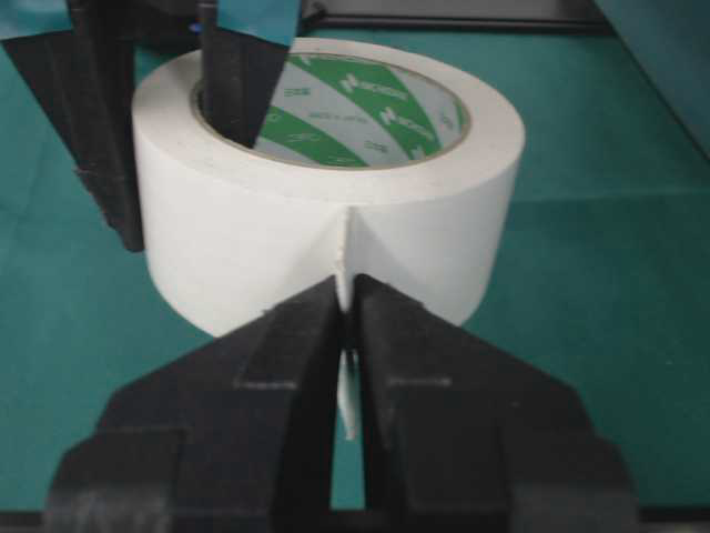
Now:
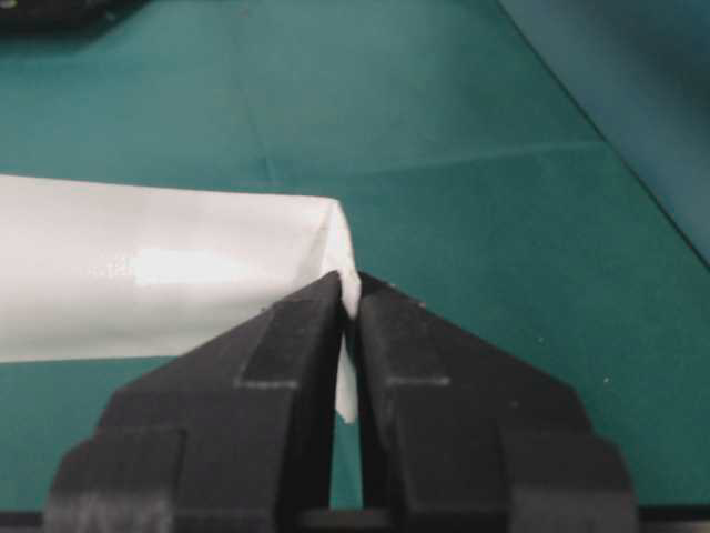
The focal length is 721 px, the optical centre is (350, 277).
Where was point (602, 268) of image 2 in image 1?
out of view
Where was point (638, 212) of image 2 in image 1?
out of view
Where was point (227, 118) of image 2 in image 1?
hidden
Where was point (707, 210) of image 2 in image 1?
out of view
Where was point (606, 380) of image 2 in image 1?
out of view
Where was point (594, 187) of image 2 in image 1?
out of view
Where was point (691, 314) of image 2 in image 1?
out of view
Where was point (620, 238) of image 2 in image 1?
out of view
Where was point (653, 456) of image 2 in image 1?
out of view
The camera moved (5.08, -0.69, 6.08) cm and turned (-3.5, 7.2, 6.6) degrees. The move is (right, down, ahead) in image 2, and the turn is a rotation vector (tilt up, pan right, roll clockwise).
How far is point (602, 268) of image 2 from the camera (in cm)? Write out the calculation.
In image 1: out of view, so can't triangulate
Estimated depth ≈ 35.0 cm
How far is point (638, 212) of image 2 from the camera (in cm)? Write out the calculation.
In image 1: out of view, so can't triangulate
Estimated depth ≈ 38.2 cm
